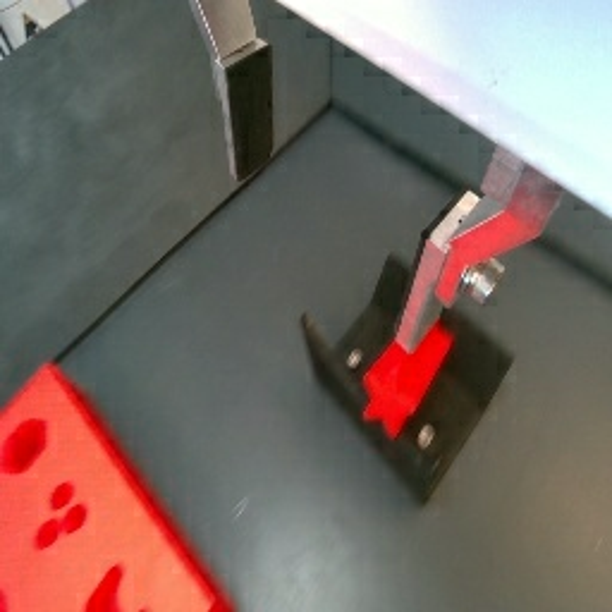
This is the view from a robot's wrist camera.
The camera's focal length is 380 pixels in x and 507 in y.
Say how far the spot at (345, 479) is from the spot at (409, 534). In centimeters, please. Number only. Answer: 5.6
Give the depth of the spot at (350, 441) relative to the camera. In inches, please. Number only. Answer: 12.2
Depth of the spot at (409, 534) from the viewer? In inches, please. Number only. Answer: 10.8
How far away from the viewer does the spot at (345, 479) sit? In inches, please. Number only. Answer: 11.7
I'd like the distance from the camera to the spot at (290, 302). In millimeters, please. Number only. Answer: 381
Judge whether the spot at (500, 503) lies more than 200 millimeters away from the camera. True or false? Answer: True.
